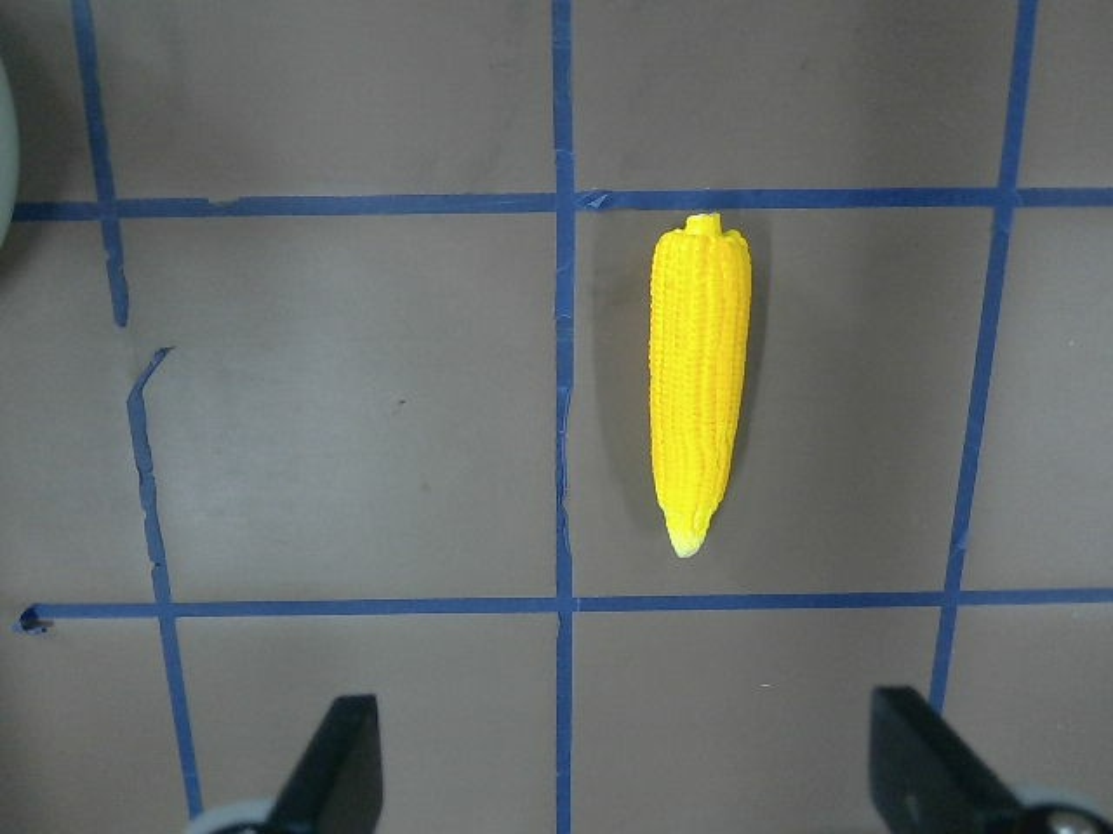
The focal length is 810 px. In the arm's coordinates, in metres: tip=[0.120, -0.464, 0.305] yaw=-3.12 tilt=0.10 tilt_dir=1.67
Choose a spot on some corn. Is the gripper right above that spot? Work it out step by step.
Corn: at (701, 287)
Where the gripper would land: (580, 413)
Offset right in the image ≈ 0.060 m
Offset up in the image ≈ 0.072 m
Image right, in the arm's axes = (cos(yaw), sin(yaw)) = (cos(-3.12), sin(-3.12)) = (-1.000, -0.022)
Image up, in the arm's axes = (-sin(yaw), cos(yaw)) = (0.022, -1.000)
Move = offset right * image right + offset up * image up = 0.060 * (-1.000, -0.022) + 0.072 * (0.022, -1.000) = (-0.058, -0.073) m
New position = tip + move = (0.120, -0.464) + (-0.058, -0.073) = (0.062, -0.537) m
Distance to move = sqrt((-0.058)^2 + (-0.073)^2) = 0.093 m
Lined up (within 0.02 m)? 0.093 >= 0.02, so no
